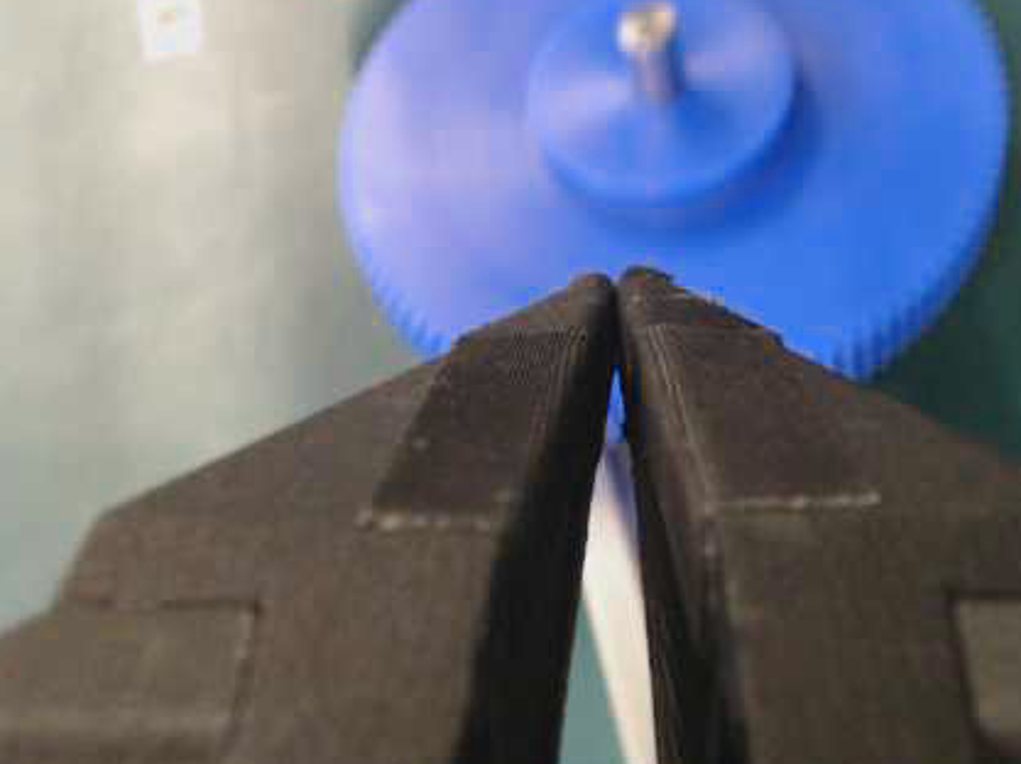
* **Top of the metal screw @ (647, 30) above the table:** 8.1 centimeters
